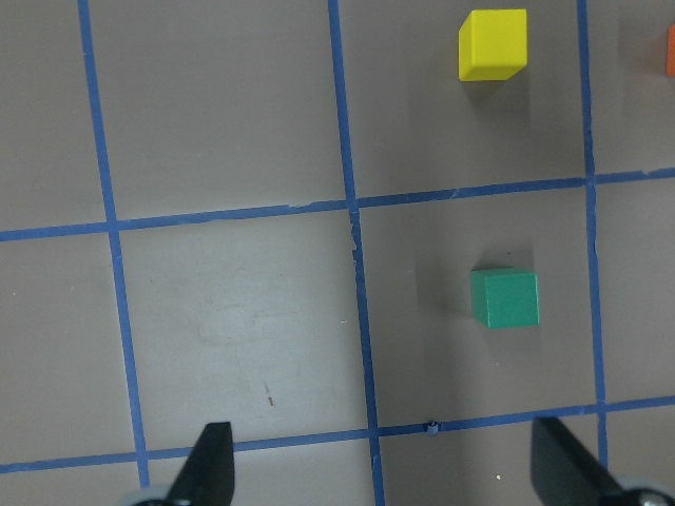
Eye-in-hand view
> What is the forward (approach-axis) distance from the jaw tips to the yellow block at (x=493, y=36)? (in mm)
295 millimetres.
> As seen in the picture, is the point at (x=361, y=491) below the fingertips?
Yes.
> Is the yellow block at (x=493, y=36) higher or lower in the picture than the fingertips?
Higher.
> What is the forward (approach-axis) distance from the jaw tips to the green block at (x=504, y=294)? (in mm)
289 millimetres.
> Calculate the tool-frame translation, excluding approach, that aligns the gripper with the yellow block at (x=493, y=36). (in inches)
Right 4.7 inches and up 8.6 inches.
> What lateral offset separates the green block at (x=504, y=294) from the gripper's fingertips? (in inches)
Right 5.3 inches.
